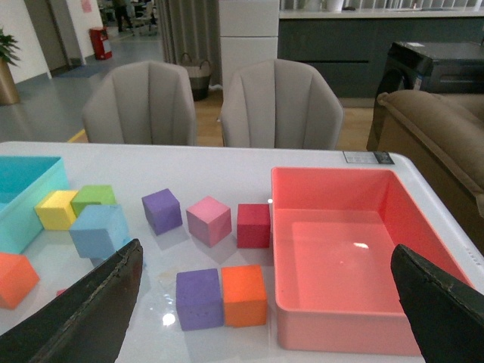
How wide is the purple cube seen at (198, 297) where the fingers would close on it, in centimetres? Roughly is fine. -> 6 cm
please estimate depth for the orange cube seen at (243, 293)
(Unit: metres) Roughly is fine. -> 0.41 m
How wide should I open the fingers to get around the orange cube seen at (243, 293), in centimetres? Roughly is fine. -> 6 cm
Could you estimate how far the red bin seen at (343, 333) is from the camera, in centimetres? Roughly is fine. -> 37 cm
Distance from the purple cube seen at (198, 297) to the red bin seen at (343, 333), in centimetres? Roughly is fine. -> 19 cm
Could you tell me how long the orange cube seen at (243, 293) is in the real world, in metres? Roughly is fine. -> 0.08 m
